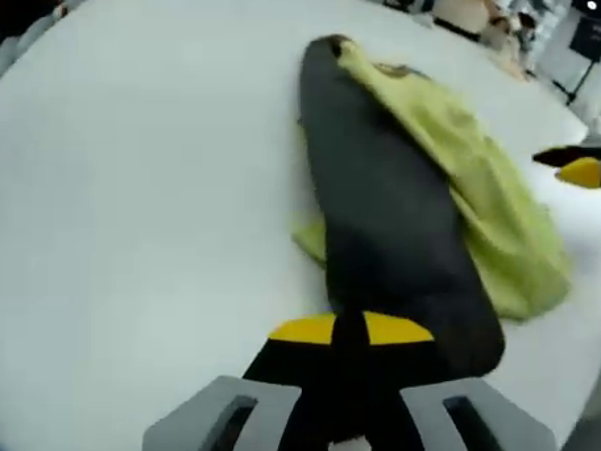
Question: Report the point-to-point distance between the white table @ <121, 203> and the dark grey template sheet @ <377, 203>.
Answer: 5.9 inches

Question: Please determine whether pixel <297, 33> is closer to the camera than pixel <509, 207>.
Answer: no

Question: which one closer to camera, pixel <550, 272> or pixel <285, 28>?
Answer: pixel <550, 272>

Question: Find the depth of the dark grey template sheet @ <377, 203>.
Answer: 5.8 inches

